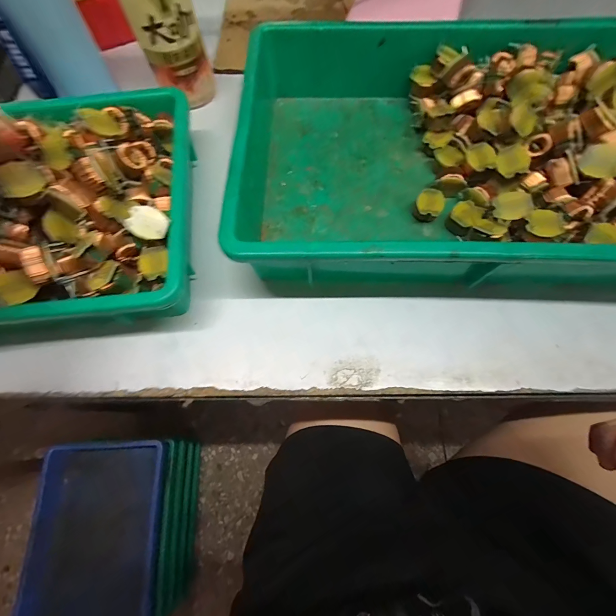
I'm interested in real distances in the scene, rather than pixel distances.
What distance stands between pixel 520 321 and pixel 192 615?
1.059m

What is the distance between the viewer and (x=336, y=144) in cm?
36.3

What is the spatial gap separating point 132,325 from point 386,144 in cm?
34.3

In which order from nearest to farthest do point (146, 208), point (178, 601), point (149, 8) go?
point (146, 208)
point (149, 8)
point (178, 601)

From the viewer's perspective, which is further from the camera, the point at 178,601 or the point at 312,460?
the point at 178,601

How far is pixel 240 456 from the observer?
0.913 m

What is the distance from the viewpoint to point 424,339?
0.923ft

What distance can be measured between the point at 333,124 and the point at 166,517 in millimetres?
837

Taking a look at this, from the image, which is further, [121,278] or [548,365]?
[548,365]

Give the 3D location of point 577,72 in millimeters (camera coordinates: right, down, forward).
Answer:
(288, -253, 326)

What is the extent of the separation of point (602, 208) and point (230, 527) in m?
1.029

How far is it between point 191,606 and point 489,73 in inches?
48.50

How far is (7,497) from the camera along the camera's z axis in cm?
89.9

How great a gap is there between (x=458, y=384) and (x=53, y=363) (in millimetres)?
366

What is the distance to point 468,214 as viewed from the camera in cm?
29.6

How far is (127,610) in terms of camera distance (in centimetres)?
65.6

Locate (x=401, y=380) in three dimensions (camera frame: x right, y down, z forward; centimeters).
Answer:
(8.2, 6.4, 26.9)

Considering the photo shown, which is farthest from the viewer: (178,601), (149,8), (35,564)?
(178,601)

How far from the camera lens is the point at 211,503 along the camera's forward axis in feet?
2.877

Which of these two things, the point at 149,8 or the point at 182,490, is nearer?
the point at 149,8

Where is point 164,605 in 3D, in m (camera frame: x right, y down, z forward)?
(-0.308, 0.639, 0.654)

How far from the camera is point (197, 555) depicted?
32.94 inches

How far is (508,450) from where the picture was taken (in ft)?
1.318
